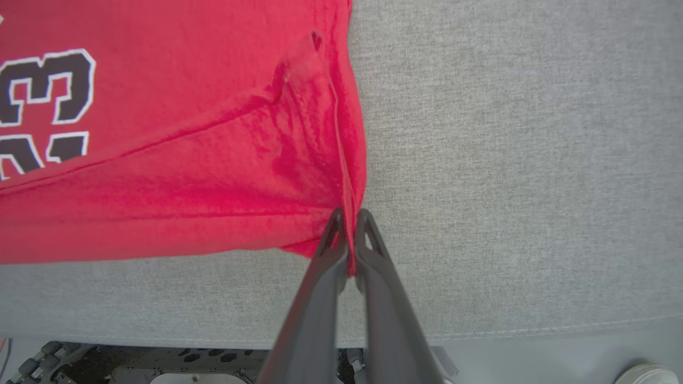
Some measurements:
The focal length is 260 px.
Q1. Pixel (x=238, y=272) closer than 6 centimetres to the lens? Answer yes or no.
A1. no

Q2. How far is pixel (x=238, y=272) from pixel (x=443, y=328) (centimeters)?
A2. 11.7 centimetres

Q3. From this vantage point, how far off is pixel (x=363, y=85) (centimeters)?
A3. 13.1 centimetres

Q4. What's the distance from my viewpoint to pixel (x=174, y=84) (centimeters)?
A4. 13.2 centimetres

